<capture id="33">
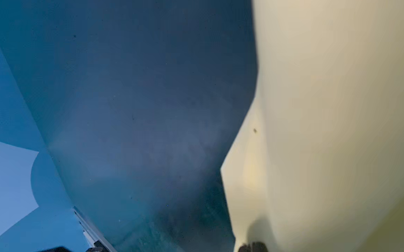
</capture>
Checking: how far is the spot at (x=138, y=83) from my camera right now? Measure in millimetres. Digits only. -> 126
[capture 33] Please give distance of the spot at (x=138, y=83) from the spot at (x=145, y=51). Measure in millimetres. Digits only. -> 22
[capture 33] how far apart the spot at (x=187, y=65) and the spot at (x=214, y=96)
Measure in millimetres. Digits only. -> 16
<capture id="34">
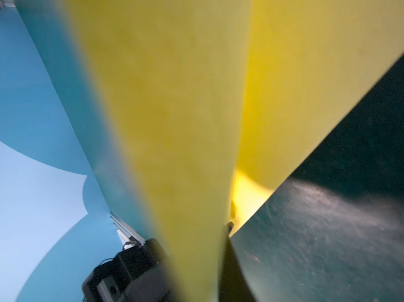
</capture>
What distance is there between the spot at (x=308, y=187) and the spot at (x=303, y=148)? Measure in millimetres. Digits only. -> 23
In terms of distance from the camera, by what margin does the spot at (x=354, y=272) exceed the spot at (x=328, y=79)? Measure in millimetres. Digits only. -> 29
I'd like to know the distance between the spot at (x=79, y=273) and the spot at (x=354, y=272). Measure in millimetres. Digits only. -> 821
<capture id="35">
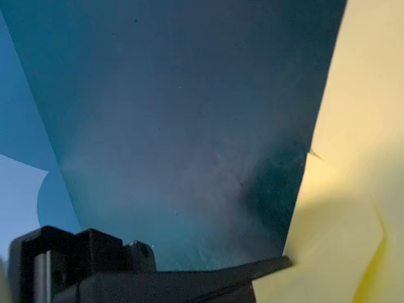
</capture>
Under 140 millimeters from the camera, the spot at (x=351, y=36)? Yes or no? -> yes
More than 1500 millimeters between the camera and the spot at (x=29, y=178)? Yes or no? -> no
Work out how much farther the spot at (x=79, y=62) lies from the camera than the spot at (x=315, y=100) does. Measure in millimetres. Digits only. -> 230
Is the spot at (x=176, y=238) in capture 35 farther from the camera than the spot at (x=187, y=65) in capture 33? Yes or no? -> yes
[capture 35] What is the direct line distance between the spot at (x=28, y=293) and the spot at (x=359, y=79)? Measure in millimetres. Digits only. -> 132
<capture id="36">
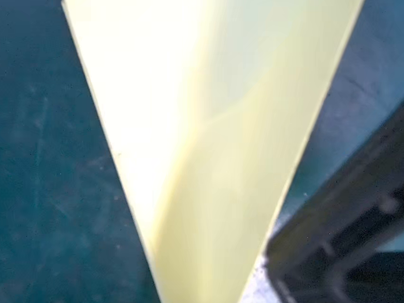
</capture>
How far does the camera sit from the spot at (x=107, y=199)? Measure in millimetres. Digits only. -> 99
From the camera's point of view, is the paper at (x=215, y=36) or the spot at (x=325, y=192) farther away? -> paper at (x=215, y=36)
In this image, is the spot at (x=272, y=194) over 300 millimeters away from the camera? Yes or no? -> no
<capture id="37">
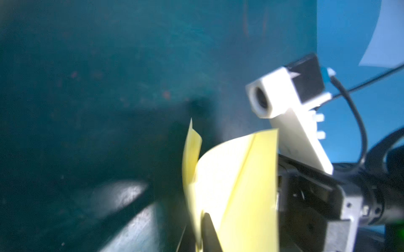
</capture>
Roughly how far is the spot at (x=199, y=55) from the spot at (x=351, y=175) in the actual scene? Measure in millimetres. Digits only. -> 158
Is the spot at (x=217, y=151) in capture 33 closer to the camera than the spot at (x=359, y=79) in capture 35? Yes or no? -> no
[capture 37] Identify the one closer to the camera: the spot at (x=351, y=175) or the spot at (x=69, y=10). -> spot at (x=69, y=10)
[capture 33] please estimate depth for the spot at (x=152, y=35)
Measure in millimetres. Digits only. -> 99
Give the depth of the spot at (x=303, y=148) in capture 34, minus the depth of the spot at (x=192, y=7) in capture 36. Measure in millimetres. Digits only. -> -22
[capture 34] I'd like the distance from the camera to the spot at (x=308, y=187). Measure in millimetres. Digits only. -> 95
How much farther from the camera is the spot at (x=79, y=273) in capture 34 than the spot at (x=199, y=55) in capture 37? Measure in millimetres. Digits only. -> 504
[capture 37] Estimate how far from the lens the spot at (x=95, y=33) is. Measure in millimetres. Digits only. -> 83
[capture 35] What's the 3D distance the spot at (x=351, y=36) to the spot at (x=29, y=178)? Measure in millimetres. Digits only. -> 726
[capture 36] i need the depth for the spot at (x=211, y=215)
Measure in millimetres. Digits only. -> 105
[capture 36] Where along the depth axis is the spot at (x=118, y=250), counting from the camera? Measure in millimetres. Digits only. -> 99
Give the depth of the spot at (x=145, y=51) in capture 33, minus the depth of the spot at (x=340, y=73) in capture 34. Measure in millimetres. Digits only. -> 43
